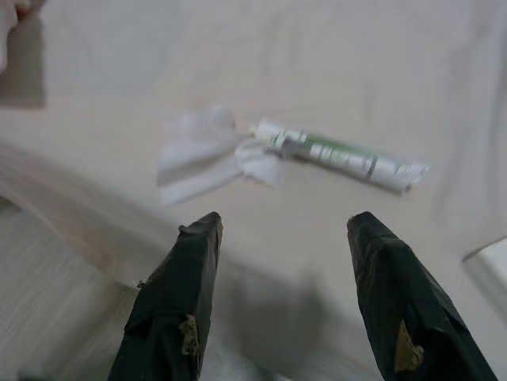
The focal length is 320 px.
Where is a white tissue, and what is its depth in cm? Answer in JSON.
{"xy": [207, 154], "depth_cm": 29.0}
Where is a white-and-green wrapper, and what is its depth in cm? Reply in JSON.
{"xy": [394, 174], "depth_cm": 26.3}
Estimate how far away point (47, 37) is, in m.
0.383
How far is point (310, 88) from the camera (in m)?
0.326
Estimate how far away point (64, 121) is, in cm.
32.2
